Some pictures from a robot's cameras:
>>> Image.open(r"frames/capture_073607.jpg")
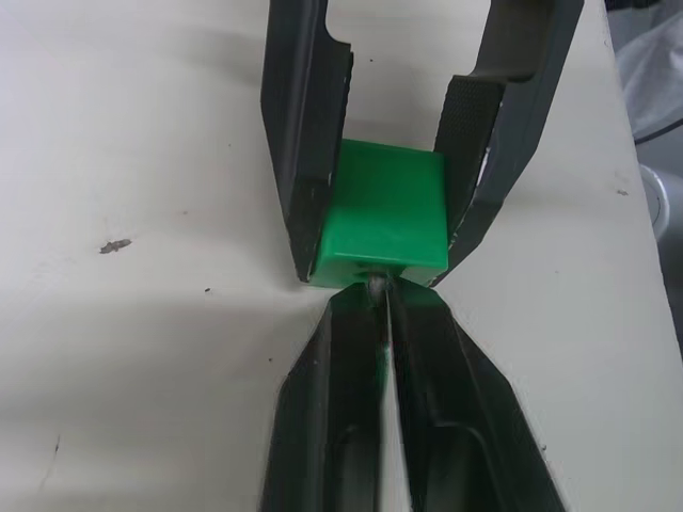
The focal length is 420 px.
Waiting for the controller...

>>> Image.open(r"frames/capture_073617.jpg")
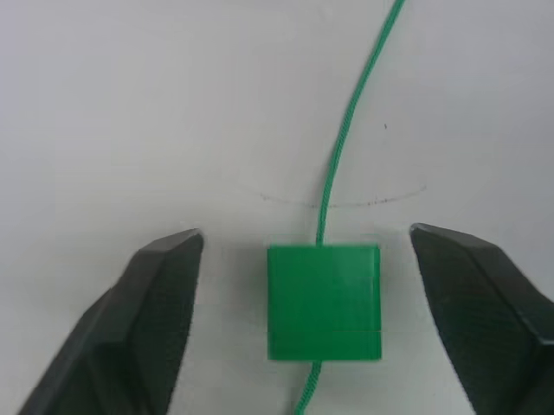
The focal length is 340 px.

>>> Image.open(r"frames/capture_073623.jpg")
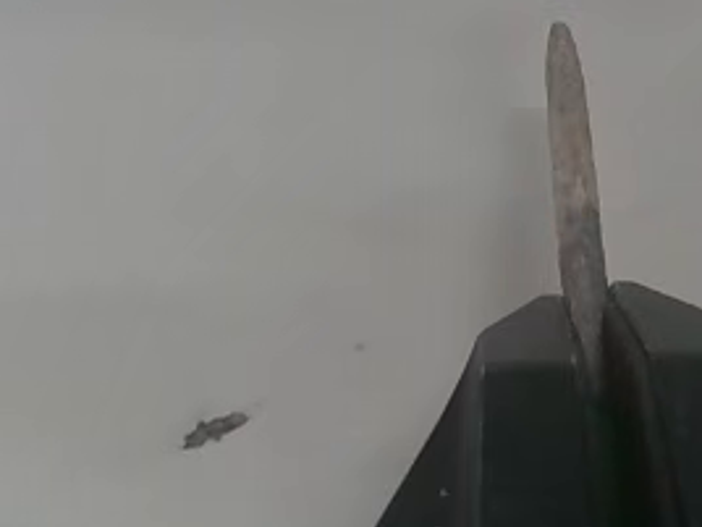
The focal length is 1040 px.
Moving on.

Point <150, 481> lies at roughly 11 cm from the camera.
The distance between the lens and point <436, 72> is 13 cm.
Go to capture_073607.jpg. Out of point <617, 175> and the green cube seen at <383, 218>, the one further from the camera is point <617, 175>.
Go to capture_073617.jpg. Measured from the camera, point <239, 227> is 11 cm away.
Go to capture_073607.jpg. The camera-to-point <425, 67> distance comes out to 13 cm.
